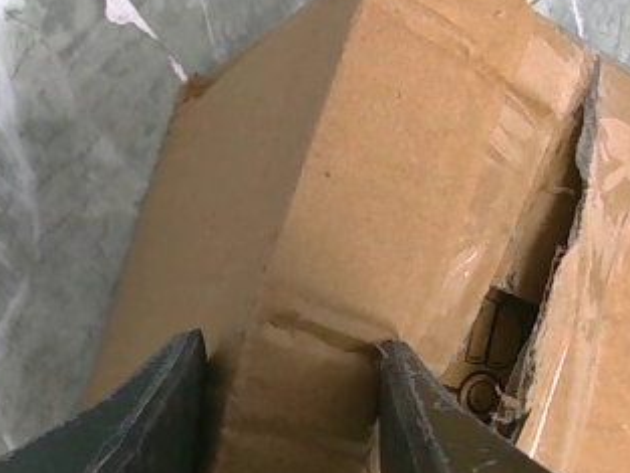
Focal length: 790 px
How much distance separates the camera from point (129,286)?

~23.7 centimetres

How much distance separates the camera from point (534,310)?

~16.7 centimetres

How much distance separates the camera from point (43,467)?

~8.4 centimetres

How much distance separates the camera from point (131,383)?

~11.5 centimetres

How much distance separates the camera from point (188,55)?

~27.4 centimetres

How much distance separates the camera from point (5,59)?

~24.4 centimetres

